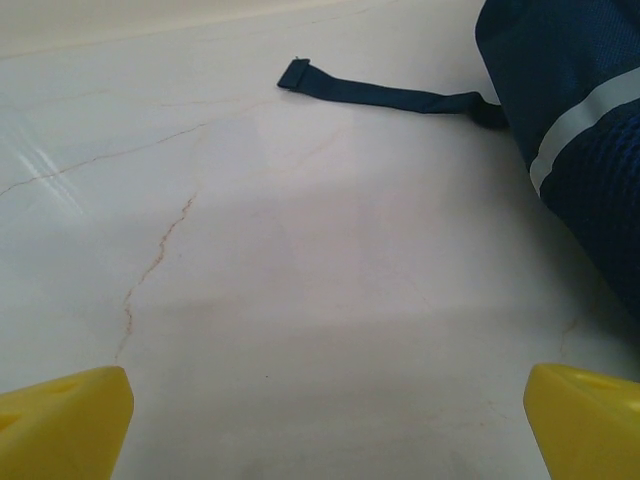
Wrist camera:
Prompt: Please report the up or down distance, in the wrist camera image, between the gripper's pointing line and the dark strap at <303, 79>.
Response: The dark strap at <303, 79> is 5.4 cm up.

Prompt: If the hand keeps moving straight where it points, how far until the fingertips are level with the dark strap at <303, 79>?
Response: Approx. 22.8 cm.

Prompt: how far left-right is the dark strap at <303, 79> relative to the hand
Response: Roughly 1.5 cm to the left for the dark strap at <303, 79>.

